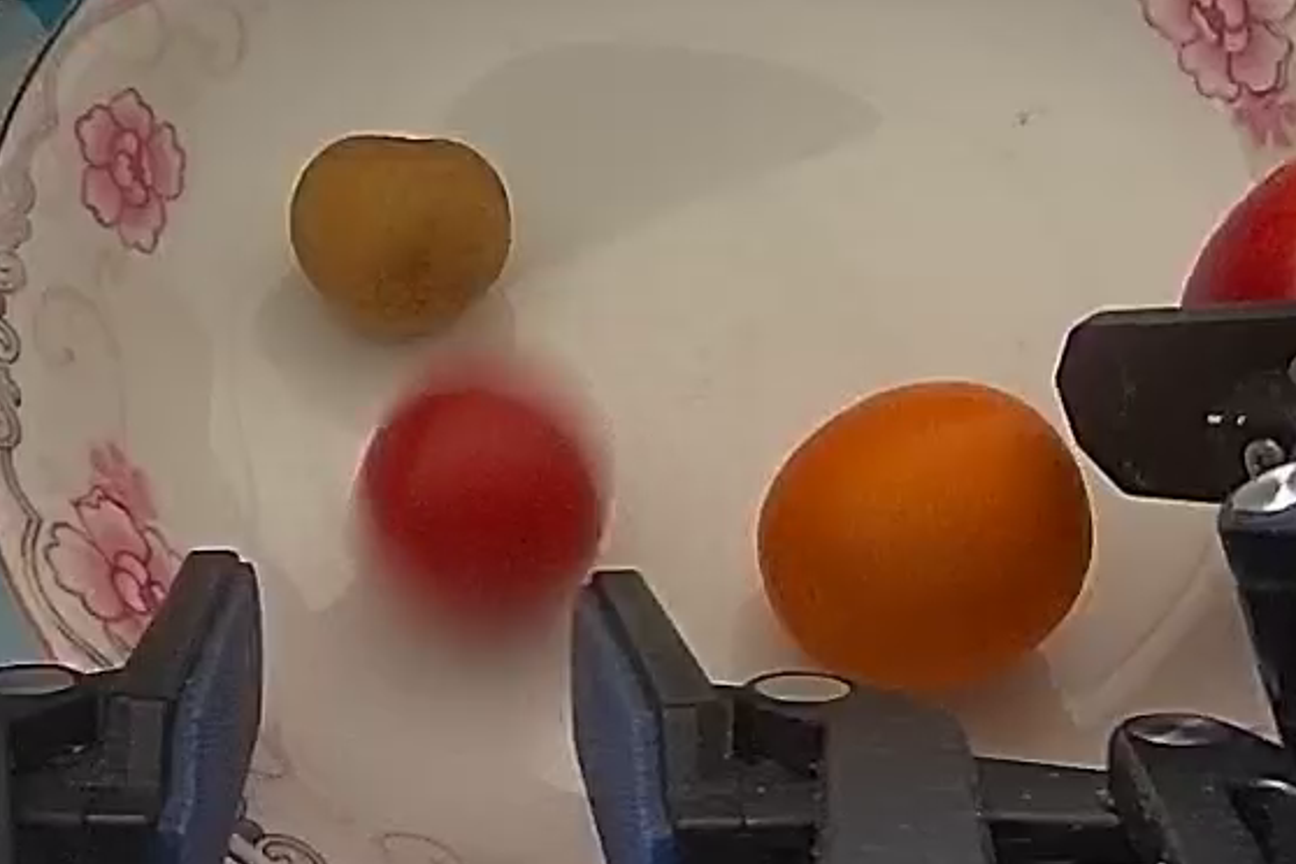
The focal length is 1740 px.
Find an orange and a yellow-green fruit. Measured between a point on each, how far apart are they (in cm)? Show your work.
Orange: pixel (925, 533), depth ≈ 16.4 cm
Yellow-green fruit: pixel (398, 228), depth ≈ 20.0 cm
Gap across the image ≈ 6.0 cm
Depth gap = 20.0 − 16.4 = 3.6 cm
Straight-line distance = √(gap across the image² + depth gap²) = √(6.0² + 3.6²) = 7.0 cm
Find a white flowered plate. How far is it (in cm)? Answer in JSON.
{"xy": [848, 61], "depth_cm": 23.2}
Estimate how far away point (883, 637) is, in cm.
16.6
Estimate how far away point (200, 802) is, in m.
0.10
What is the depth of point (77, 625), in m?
0.16
